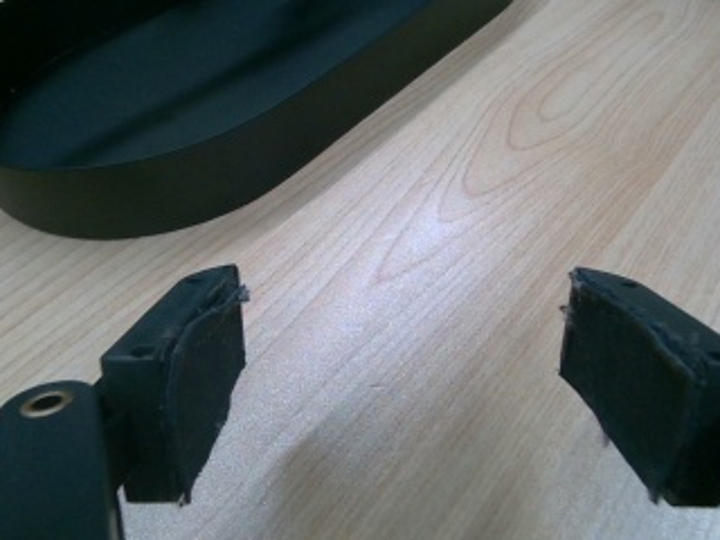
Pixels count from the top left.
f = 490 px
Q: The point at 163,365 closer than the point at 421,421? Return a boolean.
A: True
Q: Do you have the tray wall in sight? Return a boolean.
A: True
